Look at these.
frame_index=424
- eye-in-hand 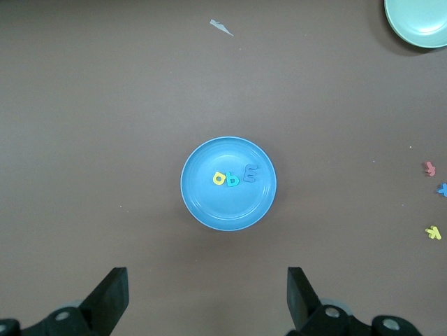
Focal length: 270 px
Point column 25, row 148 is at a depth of five hundred seventy-two millimetres.
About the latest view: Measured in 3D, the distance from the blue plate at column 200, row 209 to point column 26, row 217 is three hundred eighty-four millimetres.
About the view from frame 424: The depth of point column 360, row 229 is five hundred ninety-eight millimetres.
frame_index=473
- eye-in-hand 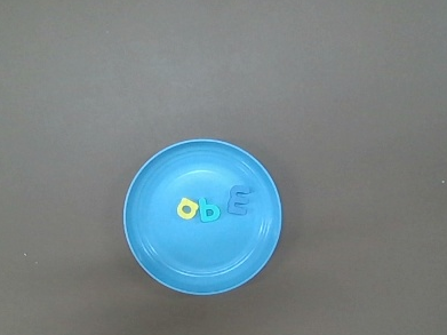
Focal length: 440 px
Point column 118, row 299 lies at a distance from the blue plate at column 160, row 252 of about ninety millimetres.
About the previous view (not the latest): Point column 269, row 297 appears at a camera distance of six hundred eleven millimetres.
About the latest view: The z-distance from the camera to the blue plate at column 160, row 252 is five hundred fifty-nine millimetres.
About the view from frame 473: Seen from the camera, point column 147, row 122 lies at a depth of five hundred sixty-seven millimetres.
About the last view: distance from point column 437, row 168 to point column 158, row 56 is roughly three hundred eighty-eight millimetres
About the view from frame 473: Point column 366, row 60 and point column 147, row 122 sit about two hundred eighty-six millimetres from each other.
